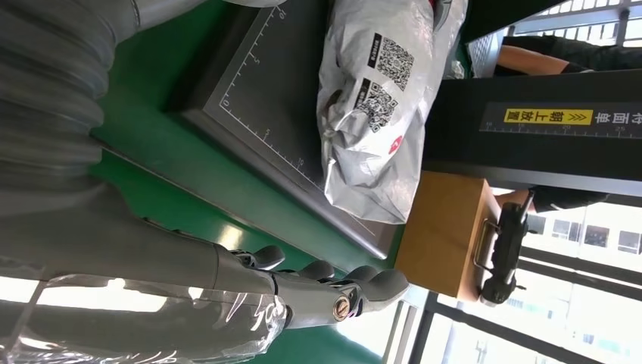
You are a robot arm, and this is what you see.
Quick check: how far is the spot at (487, 290) from the spot at (618, 63)? I need it in cm. Use a full sentence.
The spot at (487, 290) and the spot at (618, 63) sit about 116.9 centimeters from each other.
Estimate the true distance between the spot at (187, 225) and the spot at (364, 258). I need it in cm. Use a full sentence.
A string stretched from the spot at (187, 225) to the spot at (364, 258) would measure 30.0 centimeters.
how far past the spot at (487, 290) is the spot at (618, 63), depth-wise
I need it in cm. Use a full sentence.
The additional distance from the camera to the spot at (618, 63), beyond the spot at (487, 290), is 60.0 centimeters.
what's the real distance the spot at (640, 140) to the spot at (369, 210)
I need it in cm. Use a full sentence.
In the real scene, the spot at (640, 140) and the spot at (369, 210) are separated by 31.0 centimeters, point to point.
From the camera's point of view, which is nearer: the spot at (187, 225) or the spot at (369, 210)? Use a full sentence.
Between the spot at (187, 225) and the spot at (369, 210), the one more in the foreground is the spot at (187, 225).
At what distance from the camera does the spot at (364, 258) appear? I need it in cm. Use a full sentence.
The range from the camera to the spot at (364, 258) is 50.3 centimeters.
What's the depth of the spot at (316, 132) in this frame? I need it in cm. Use a full sentence.
The scene depth at the spot at (316, 132) is 32.3 centimeters.
